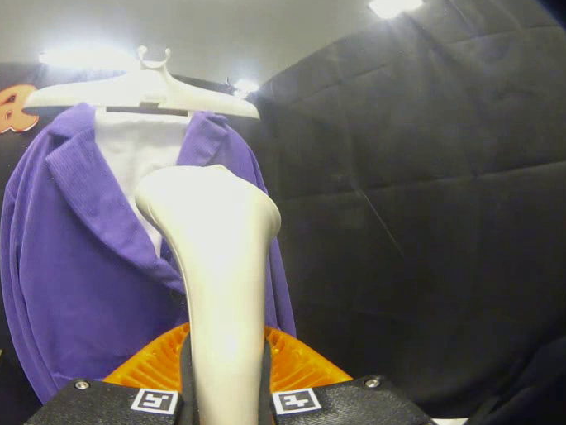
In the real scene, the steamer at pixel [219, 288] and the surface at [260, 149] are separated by 1026 mm, point to point.
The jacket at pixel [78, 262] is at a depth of 224 mm.
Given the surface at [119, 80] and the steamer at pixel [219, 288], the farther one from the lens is the surface at [119, 80].
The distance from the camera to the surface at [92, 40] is 1738 mm.
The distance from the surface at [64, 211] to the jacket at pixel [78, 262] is 67 mm.
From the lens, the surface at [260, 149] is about 1084 mm away.
